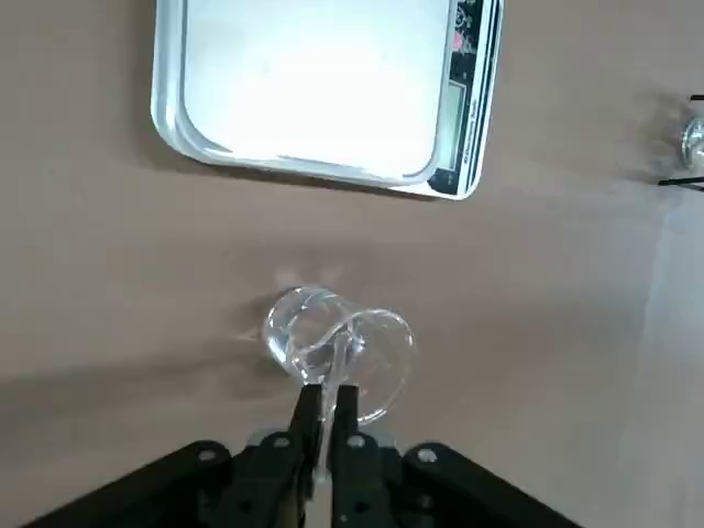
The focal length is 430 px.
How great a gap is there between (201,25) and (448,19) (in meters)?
0.138

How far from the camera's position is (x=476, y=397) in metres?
0.355

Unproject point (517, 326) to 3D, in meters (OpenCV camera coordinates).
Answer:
(0.141, 0.048, 0.366)

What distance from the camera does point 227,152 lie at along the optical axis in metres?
0.190

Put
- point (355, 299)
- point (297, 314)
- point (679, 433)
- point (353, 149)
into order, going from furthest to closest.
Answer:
point (679, 433) → point (355, 299) → point (297, 314) → point (353, 149)

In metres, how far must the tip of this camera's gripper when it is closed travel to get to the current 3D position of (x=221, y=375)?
0.108

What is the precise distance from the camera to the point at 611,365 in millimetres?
459

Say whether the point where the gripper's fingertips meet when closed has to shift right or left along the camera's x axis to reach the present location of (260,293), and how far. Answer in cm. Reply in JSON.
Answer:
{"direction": "left", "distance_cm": 4.5}

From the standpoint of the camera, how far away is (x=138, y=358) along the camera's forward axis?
0.217 m

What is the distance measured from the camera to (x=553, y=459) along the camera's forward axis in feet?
1.416

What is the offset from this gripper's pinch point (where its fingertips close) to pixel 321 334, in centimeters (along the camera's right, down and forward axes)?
(-1.0, -1.4, 8.7)

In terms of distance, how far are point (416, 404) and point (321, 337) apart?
0.121 meters

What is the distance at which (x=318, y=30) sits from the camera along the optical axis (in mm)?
202

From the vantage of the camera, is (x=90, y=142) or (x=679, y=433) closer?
(x=90, y=142)

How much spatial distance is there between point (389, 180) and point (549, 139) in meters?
0.188

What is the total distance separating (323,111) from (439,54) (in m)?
0.082

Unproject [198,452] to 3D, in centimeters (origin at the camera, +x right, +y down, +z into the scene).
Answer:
(-3.8, 4.4, 10.3)

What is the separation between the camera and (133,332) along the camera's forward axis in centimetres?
21.5

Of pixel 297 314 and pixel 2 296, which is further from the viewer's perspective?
pixel 297 314

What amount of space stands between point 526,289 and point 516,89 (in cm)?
16.2

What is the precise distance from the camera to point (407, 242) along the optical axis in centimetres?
29.2

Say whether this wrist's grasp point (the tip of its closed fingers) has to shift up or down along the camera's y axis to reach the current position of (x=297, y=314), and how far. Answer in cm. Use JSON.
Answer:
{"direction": "up", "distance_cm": 2.5}

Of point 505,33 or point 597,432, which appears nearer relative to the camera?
point 505,33

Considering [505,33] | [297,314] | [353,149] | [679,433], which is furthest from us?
[679,433]

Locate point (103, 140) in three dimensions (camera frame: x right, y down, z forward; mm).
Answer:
(-115, -60, 195)

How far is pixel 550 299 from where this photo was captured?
38.5 cm

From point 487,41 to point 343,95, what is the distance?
0.126m
